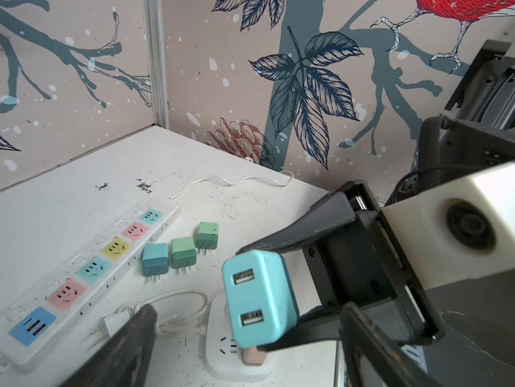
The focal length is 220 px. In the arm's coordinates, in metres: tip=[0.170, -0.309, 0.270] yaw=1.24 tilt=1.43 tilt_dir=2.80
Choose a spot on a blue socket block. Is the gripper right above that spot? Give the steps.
Blue socket block: pixel (262, 305)
Going straight down, the gripper lands at: (240, 334)
Gap right in the picture: about 0.009 m
Gap up in the picture: about 0.008 m
Picture right, in the arm's axes = (cos(yaw), sin(yaw)) = (cos(1.24), sin(1.24)) = (0.325, 0.946)
Picture up, in the arm's axes = (-sin(yaw), cos(yaw)) = (-0.946, 0.325)
Move = gap right * picture right + gap up * picture up = 0.009 * (0.325, 0.946) + 0.008 * (-0.946, 0.325) = (-0.005, 0.011) m
Target = tip + move = (0.170, -0.309) + (-0.005, 0.011) = (0.165, -0.298) m
Length of the move = sqrt((-0.005)^2 + 0.011^2) = 0.012 m
Lined up (within 0.02 m)? 0.012 < 0.02, so yes
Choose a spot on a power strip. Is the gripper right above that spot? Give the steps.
Power strip: pixel (24, 332)
Going straight down, the gripper lands at: (240, 334)
Gap right in the picture: about -0.241 m
Gap up in the picture: about 0.077 m
Picture right, in the arm's axes = (cos(yaw), sin(yaw)) = (cos(1.24), sin(1.24)) = (0.325, 0.946)
Picture up, in the arm's axes = (-sin(yaw), cos(yaw)) = (-0.946, 0.325)
Move = gap right * picture right + gap up * picture up = -0.241 * (0.325, 0.946) + 0.077 * (-0.946, 0.325) = (-0.151, -0.203) m
Target = tip + move = (0.170, -0.309) + (-0.151, -0.203) = (0.019, -0.512) m
Length of the move = sqrt((-0.151)^2 + (-0.203)^2) = 0.253 m
Lined up (within 0.02 m)? 0.253 >= 0.02, so no
